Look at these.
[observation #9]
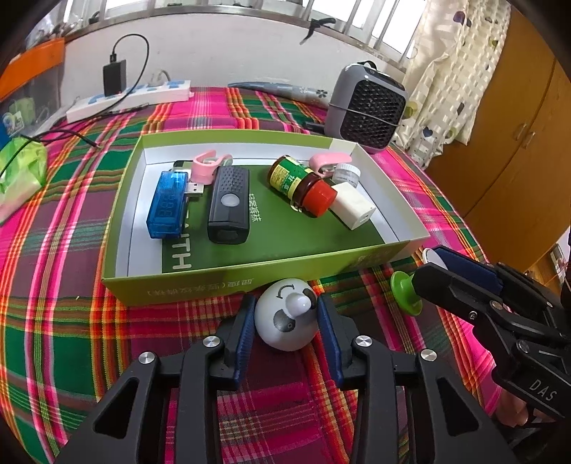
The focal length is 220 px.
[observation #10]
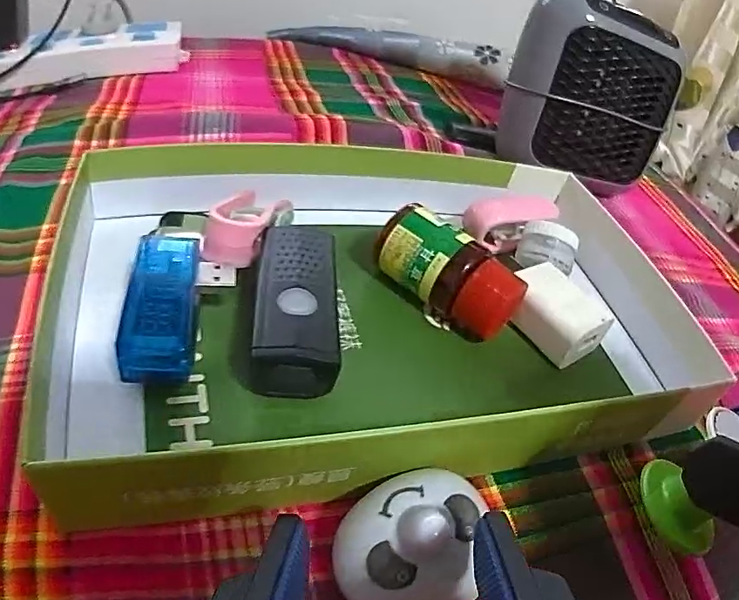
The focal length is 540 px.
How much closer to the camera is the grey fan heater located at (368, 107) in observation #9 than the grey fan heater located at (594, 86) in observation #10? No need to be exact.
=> 2 inches.
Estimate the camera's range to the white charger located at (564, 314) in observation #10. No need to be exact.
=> 8 inches.
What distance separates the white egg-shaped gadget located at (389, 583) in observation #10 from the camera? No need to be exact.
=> 4 inches.
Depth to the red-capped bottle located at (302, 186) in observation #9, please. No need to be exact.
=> 7 inches.
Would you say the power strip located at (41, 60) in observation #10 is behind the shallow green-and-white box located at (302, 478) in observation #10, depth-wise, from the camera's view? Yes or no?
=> Yes.
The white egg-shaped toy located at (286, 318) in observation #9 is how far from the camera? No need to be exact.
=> 4 inches.
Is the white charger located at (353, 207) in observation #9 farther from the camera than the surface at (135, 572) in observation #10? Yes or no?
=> Yes.
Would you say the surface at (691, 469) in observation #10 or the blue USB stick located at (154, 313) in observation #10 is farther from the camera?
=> The blue USB stick located at (154, 313) in observation #10.
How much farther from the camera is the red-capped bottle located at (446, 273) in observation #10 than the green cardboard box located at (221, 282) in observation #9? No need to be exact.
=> 3 inches.
